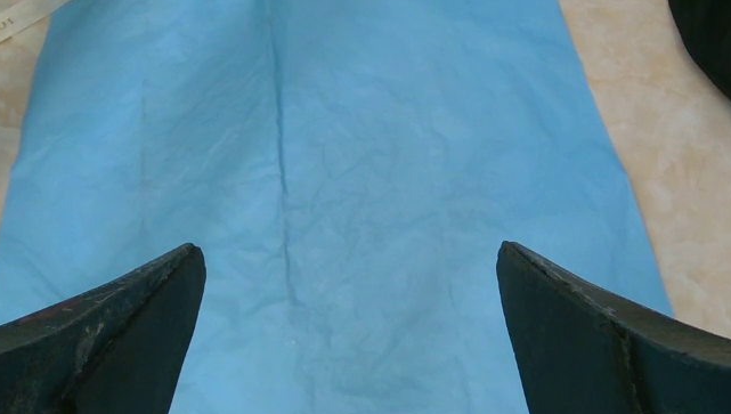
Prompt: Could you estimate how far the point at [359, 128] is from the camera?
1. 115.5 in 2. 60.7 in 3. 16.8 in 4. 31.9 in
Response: 3

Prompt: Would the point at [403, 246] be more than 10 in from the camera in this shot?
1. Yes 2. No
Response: 1

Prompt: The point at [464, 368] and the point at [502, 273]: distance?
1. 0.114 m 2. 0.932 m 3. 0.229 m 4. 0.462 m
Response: 3

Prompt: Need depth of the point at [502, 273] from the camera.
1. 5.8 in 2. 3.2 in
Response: 1

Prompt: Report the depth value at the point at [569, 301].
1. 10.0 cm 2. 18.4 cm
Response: 1

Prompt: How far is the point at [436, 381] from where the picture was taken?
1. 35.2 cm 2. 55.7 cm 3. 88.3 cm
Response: 1

